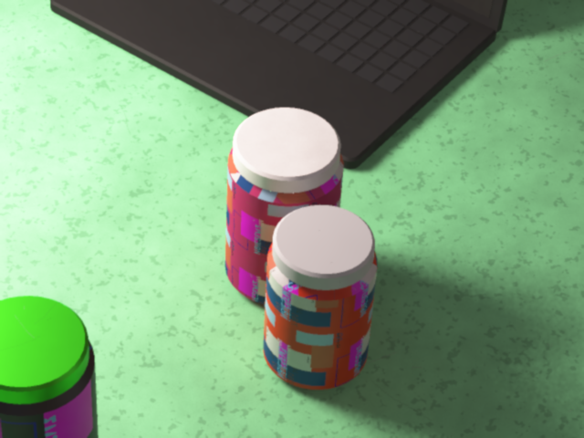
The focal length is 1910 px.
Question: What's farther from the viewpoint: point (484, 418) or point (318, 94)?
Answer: Point (318, 94) is the farther one.

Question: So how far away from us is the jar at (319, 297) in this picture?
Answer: The camera is 1.22 m from the jar at (319, 297).

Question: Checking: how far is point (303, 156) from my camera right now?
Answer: Maybe 1.27 m.

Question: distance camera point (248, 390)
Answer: 1.29 m from the camera.

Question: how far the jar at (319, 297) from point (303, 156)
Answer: That's roughly 0.10 m.

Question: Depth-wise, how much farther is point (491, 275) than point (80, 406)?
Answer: That's about 0.24 m.

